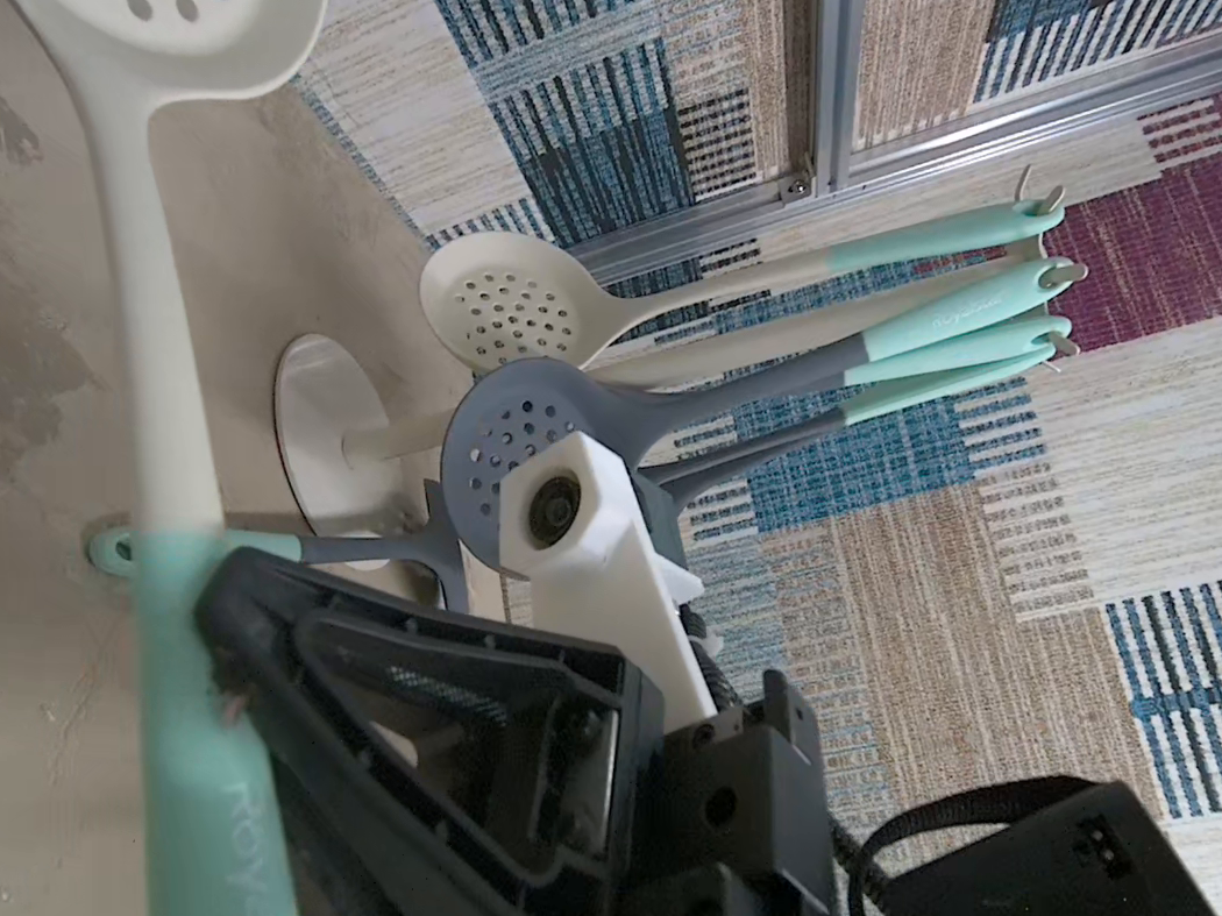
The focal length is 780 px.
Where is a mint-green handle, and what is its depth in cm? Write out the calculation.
Pixel: (1002, 342)
Edges: (847, 383), (1071, 322)
Apparent size = √((1071 − 847)² + (383 − 322)²) = 232 px
Actual size ≈ 10.9 cm
Distance = focal length × actual size ÷ apparent size = 780 × 10.9 ÷ 232 = 36.6 cm
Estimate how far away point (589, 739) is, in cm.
14.6
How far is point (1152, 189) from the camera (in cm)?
67.9
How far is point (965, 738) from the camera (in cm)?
63.9
